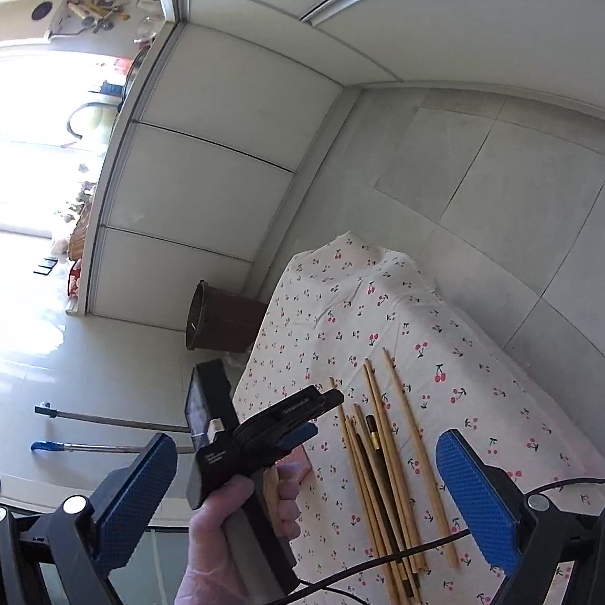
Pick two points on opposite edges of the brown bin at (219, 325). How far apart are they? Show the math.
Physical size ≈ 22.0 cm
Edges: (212, 350), (233, 293)
Size in pixels = sqrt((233 - 212)^2 + (350 - 293)^2) = 61 px
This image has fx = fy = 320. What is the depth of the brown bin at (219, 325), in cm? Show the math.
Depth = focal length * physical size / size in pixels = 320 * 22.0 / 61 = 115.4 cm
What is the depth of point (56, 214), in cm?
127.5
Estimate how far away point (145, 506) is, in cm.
7.9
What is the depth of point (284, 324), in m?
0.555
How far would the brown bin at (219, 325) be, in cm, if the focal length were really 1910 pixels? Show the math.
Depth = focal length * physical size / size in pixels = 1910 * 22.0 / 61 = 688.9 cm
